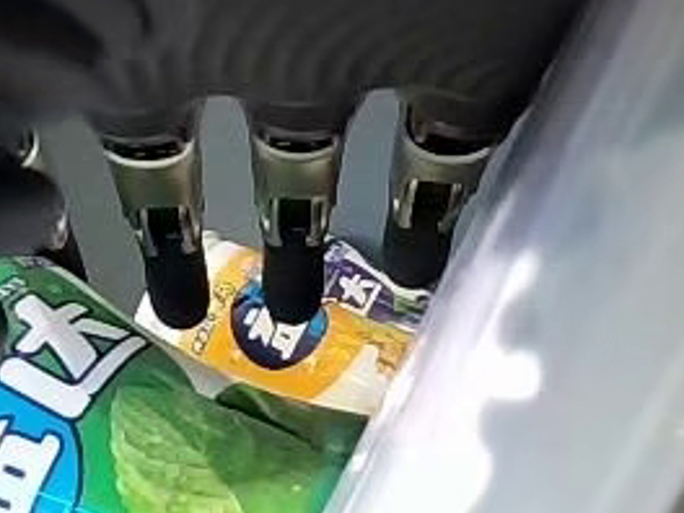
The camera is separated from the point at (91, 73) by 6.9 centimetres.
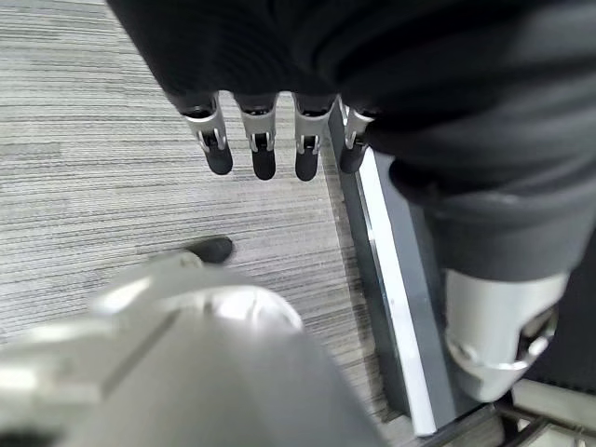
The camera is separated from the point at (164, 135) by 61.8 centimetres.
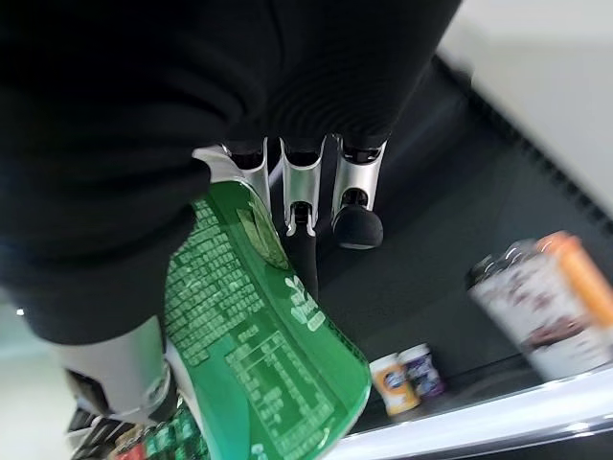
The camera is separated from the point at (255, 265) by 9.9 centimetres.
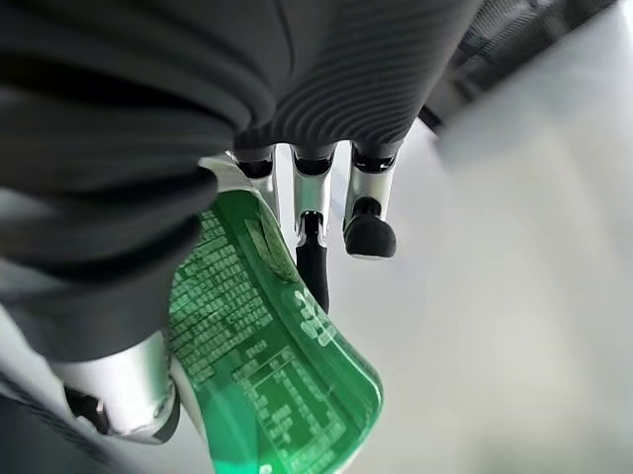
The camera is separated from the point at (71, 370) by 6.0 centimetres.
